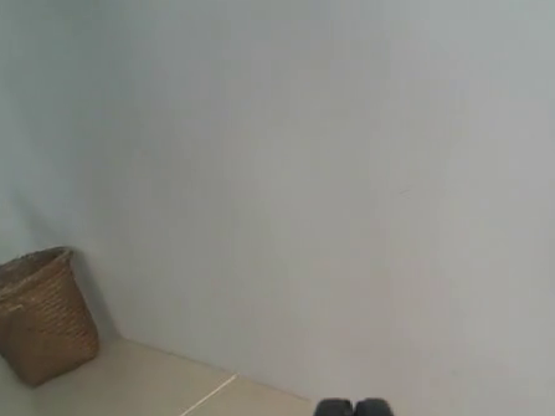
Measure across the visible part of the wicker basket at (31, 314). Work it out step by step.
Real size ~ 20.7 cm
Edges: (5, 264), (55, 376)
Size in the image = sqrt((55 - 5)**2 + (376 - 264)**2) = 123 px
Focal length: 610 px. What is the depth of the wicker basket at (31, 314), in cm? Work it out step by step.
Distance = focal length * real size / size in the image = 610 * 20.7 / 123 = 102.7 cm
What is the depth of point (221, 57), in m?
0.636
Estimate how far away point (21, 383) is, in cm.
111.2
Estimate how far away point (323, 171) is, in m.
0.634
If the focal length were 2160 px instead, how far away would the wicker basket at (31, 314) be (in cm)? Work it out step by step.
Distance = focal length * real size / size in the image = 2160 * 20.7 / 123 = 363.5 cm
